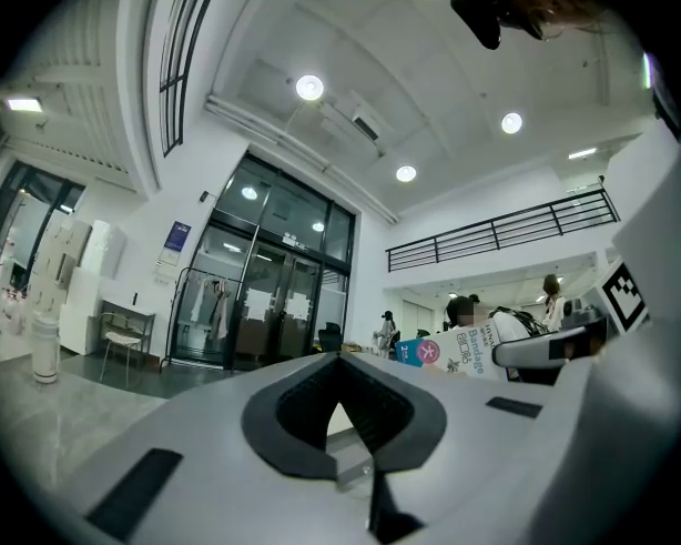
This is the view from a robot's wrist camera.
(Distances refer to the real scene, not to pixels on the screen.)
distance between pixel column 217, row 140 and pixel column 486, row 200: 6.0 m
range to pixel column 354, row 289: 4.0 m
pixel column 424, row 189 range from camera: 4.6 m
